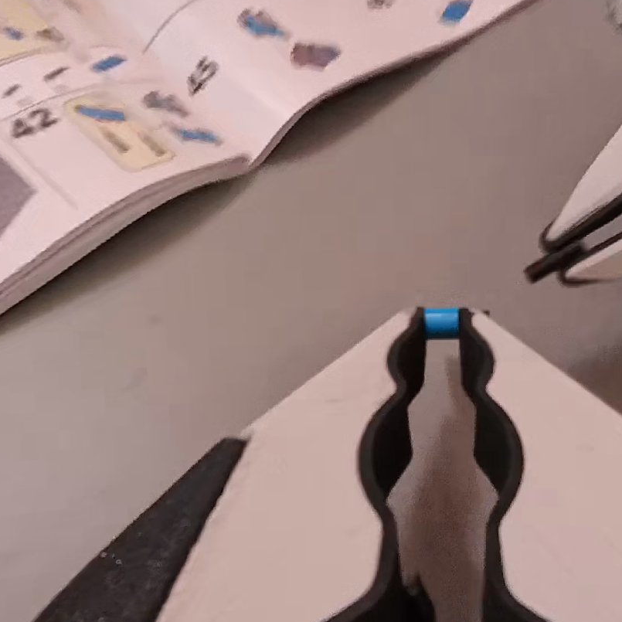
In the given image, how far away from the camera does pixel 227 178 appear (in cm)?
22.0

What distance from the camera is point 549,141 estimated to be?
23.9cm

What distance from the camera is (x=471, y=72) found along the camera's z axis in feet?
0.84

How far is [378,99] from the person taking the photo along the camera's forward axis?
24.6 cm

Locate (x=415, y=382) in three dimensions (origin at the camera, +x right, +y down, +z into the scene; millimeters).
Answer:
(22, 15, 124)

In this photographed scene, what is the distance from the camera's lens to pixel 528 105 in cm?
24.9

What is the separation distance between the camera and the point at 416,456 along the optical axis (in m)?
0.17

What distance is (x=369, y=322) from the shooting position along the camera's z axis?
195 mm

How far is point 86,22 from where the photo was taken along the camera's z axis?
9.64 inches

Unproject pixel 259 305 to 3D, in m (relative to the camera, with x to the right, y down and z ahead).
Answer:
(-0.012, 0.000, 0.198)

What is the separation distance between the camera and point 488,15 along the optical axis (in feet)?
0.89

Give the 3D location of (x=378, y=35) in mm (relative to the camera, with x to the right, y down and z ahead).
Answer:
(30, -104, 251)
